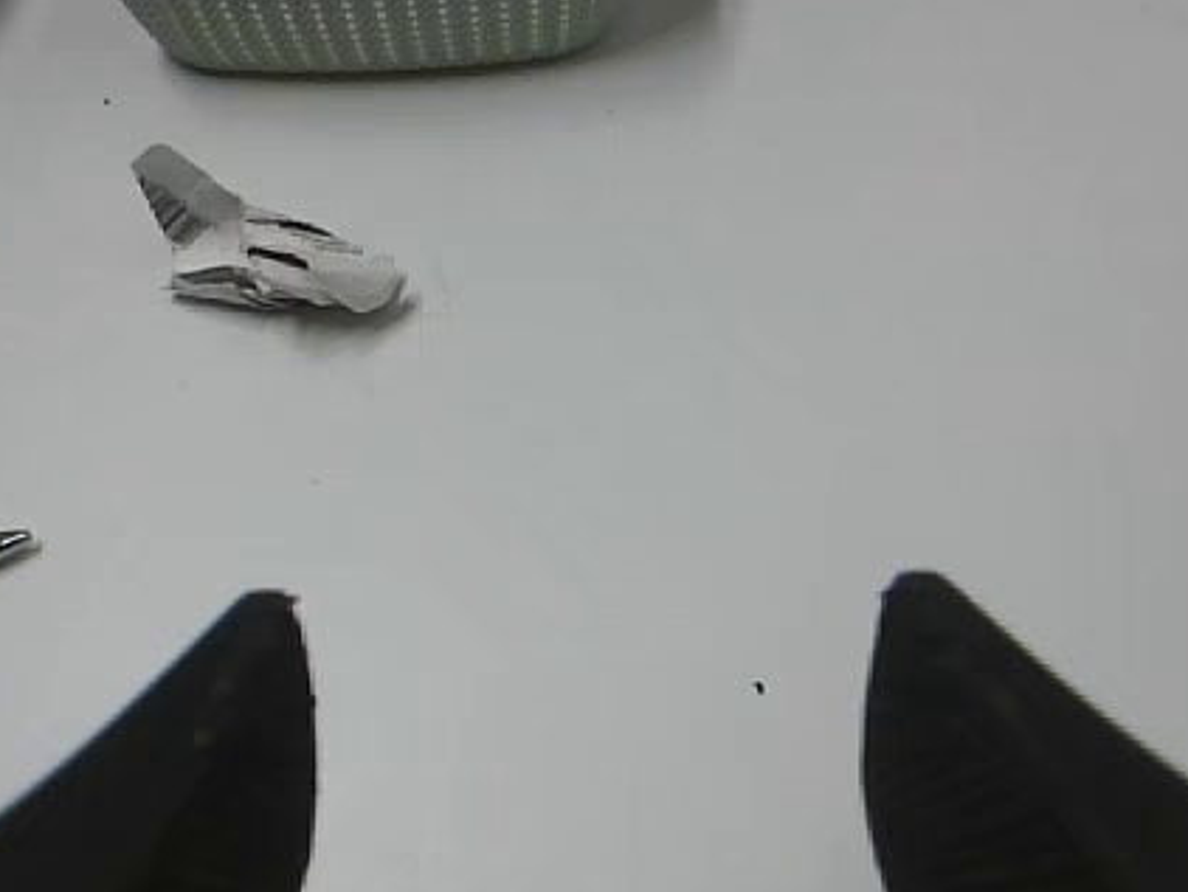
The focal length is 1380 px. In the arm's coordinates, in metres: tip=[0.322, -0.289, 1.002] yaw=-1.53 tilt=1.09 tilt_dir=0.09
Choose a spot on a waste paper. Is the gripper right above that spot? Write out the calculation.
Waste paper: at (260, 257)
Going straight down, the gripper lands: below the image
Gap right in the image ~ -0.116 m
Gap up in the image ~ 0.248 m
Image right, in the arm's axes = (cos(yaw), sin(yaw)) = (cos(-1.53), sin(-1.53)) = (0.041, -0.999)
Image up, in the arm's axes = (-sin(yaw), cos(yaw)) = (0.999, 0.041)
Move = gap right * image right + gap up * image up = -0.116 * (0.041, -0.999) + 0.248 * (0.999, 0.041) = (0.243, 0.126) m
Target = tip + move = (0.322, -0.289) + (0.243, 0.126) = (0.565, -0.163) m
Distance to move = sqrt(0.243**2 + 0.126**2) = 0.274 m
Lined up (within 0.02 m)? 0.274 >= 0.02, so no
